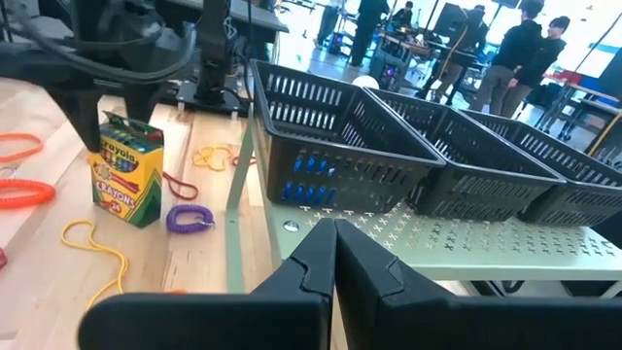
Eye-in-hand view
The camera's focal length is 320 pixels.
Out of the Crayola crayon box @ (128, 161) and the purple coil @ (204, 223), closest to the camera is the Crayola crayon box.
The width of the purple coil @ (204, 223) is 5.2 centimetres.
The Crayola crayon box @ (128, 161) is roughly 7.6 centimetres across.
